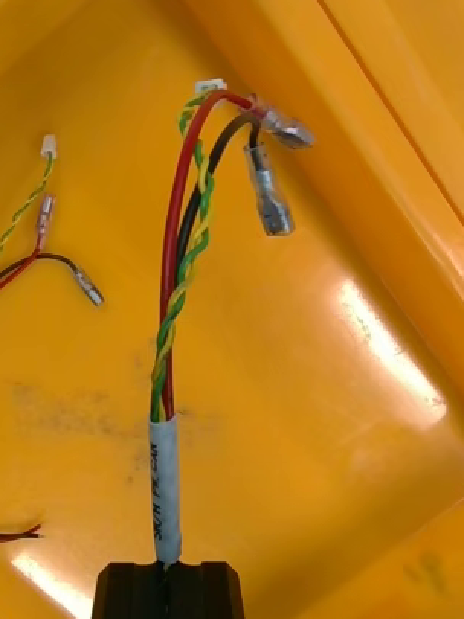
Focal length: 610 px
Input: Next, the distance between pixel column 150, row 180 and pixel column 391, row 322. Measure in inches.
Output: 5.1
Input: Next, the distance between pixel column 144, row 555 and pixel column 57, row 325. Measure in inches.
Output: 5.1
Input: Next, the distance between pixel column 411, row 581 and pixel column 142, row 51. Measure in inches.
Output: 11.1
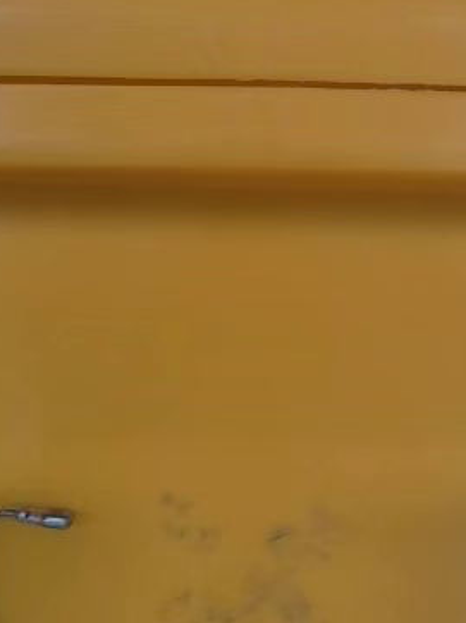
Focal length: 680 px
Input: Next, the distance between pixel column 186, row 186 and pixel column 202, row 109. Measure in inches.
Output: 2.6
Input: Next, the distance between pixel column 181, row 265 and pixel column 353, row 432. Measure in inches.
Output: 2.9
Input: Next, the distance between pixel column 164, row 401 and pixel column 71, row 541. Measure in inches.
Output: 2.3
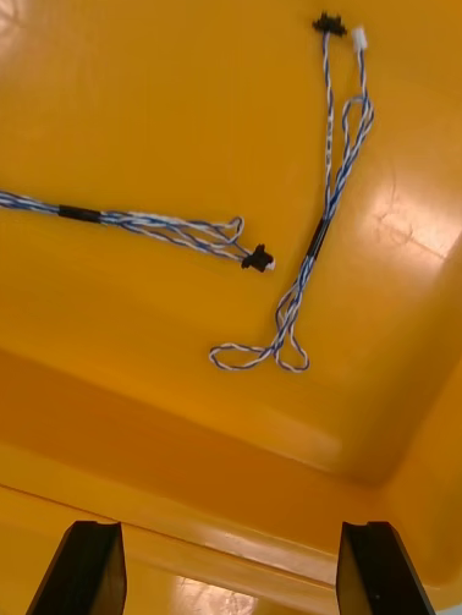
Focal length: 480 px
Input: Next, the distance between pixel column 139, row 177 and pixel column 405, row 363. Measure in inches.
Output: 6.6
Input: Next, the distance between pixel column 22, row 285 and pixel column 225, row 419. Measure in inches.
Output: 4.7
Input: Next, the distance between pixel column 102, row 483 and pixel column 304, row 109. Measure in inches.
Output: 7.1
